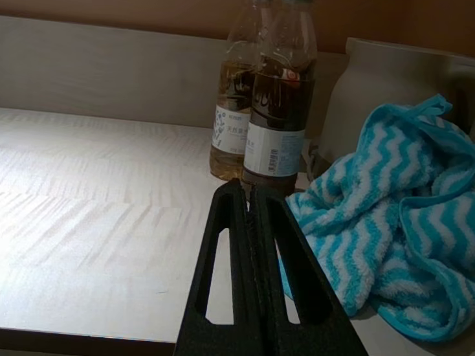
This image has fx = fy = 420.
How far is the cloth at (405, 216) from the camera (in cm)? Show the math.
Physical span ≈ 19.2 cm
Edge pixels: (360, 132), (466, 330)
Span in pixels = sqrt((466 - 360)^2 + (330 - 132)^2) = 225 px
Depth = focal length * physical span / span in pixels = 420 * 19.2 / 225 = 35.8 cm
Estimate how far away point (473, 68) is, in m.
0.403
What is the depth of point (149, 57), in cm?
71.5
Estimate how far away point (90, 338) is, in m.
0.286
